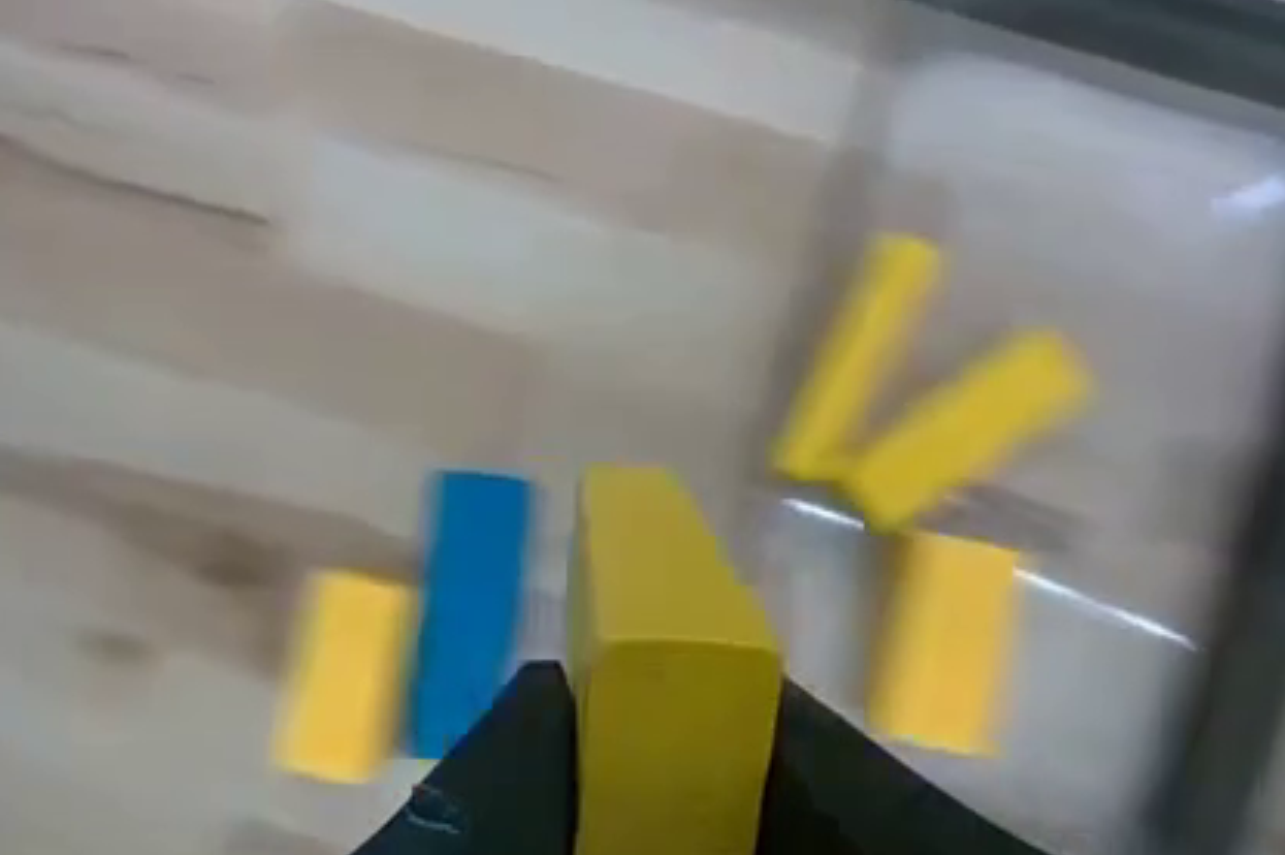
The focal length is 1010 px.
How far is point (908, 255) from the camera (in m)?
0.294
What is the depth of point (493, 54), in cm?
32.7
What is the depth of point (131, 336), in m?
0.334
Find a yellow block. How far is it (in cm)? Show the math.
Pixel: (673, 655)
Edges: (574, 692), (778, 692)
Size in the image = 778 - 574 = 204 px
Actual size ≈ 1.6 cm
Depth = focal length × actual size / size in the image = 1010 × 1.6 / 204 = 7.9 cm
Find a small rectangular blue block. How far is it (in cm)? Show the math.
Pixel: (481, 506)
Edges: (422, 611), (517, 622)
Size in the image = √((517 - 422)² + (622 - 611)²) = 96 px
Actual size ≈ 3.0 cm
Depth = focal length × actual size / size in the image = 1010 × 3.0 / 96 = 31.6 cm
